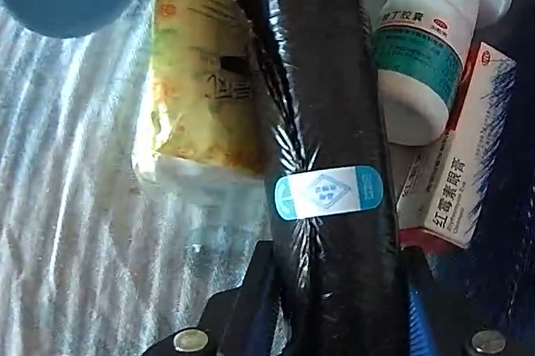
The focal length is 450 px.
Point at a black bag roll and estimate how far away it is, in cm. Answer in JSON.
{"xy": [329, 175], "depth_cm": 10.2}
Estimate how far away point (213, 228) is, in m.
0.132
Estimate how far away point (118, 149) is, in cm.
13.0
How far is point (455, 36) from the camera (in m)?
0.141
